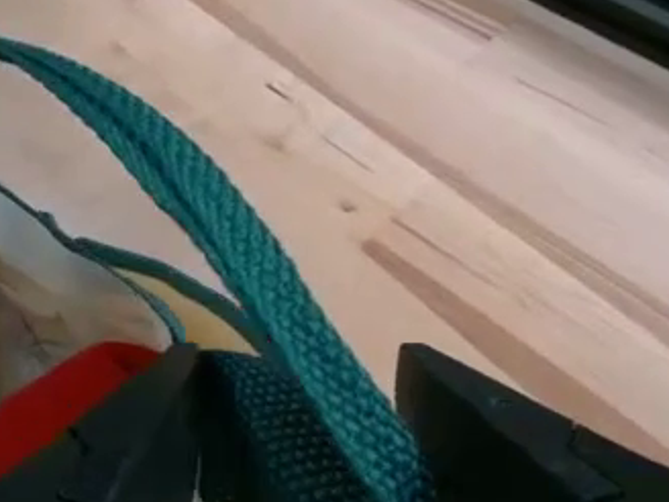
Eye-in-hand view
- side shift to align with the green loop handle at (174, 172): left: 22 millimeters
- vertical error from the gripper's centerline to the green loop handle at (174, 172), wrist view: up: 32 millimeters
